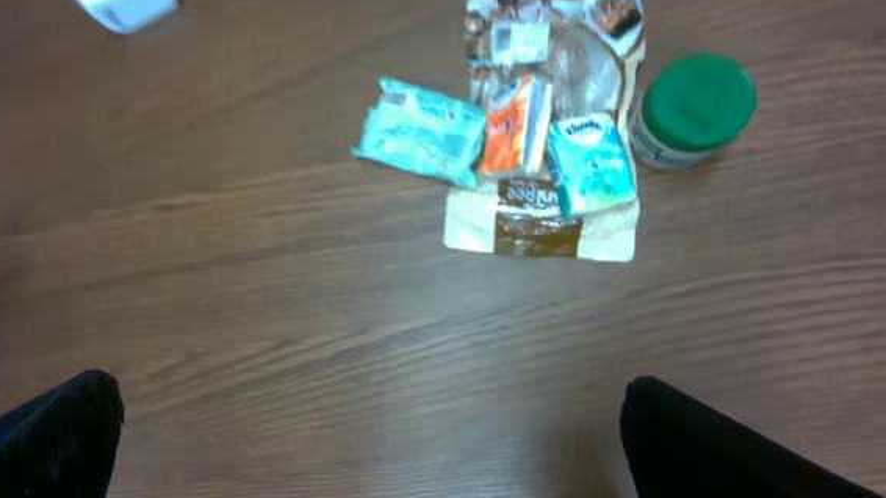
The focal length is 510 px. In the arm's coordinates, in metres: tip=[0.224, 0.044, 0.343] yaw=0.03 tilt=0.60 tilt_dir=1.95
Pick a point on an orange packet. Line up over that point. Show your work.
Orange packet: at (518, 108)
Where the gripper would land: (476, 307)
Offset right in the picture ~ 0.038 m
Offset up in the picture ~ 0.153 m
Picture right, in the arm's axes = (cos(yaw), sin(yaw)) = (cos(0.03), sin(0.03)) = (1.000, 0.030)
Picture up, in the arm's axes = (-sin(yaw), cos(yaw)) = (-0.030, 1.000)
Move = offset right * picture right + offset up * picture up = 0.038 * (1.000, 0.030) + 0.153 * (-0.030, 1.000) = (0.033, 0.154) m
Target = tip + move = (0.224, 0.044) + (0.033, 0.154) = (0.257, 0.198) m
Length of the move = sqrt(0.033**2 + 0.154**2) = 0.157 m
Lined up before moving (within 0.02 m)? 0.157 >= 0.02, so no
